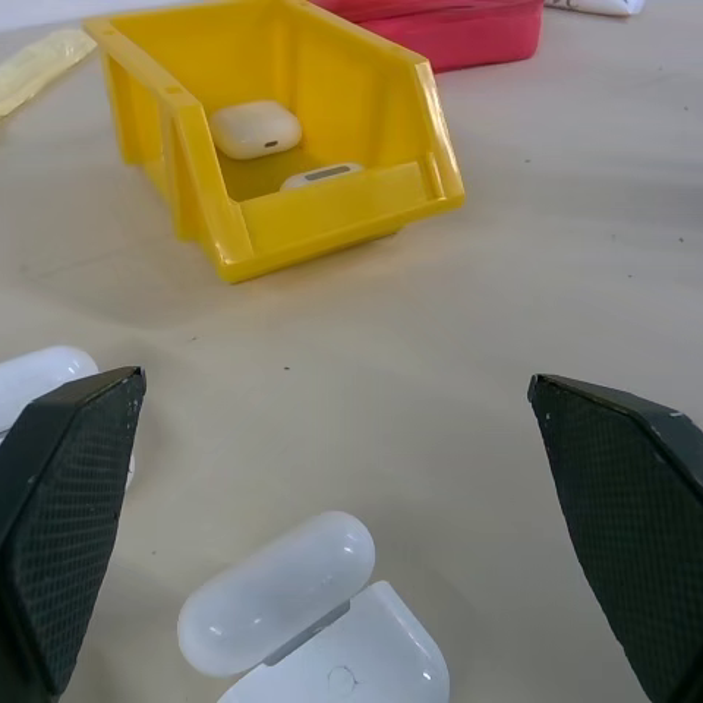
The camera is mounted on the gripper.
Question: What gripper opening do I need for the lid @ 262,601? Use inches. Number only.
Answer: 0.9

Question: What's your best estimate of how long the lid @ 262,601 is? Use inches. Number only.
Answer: 2.1

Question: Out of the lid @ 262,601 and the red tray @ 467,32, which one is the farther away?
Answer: red tray

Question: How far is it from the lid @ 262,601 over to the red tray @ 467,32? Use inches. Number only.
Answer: 17.1

